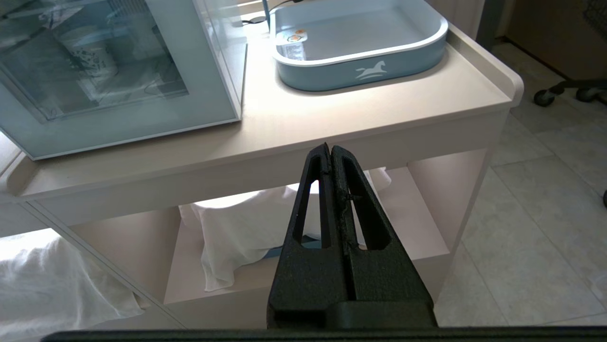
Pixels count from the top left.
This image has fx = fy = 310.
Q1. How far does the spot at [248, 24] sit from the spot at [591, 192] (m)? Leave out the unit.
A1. 1.56

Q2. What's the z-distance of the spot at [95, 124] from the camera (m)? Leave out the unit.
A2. 0.51

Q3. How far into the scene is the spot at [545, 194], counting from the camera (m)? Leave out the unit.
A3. 1.35

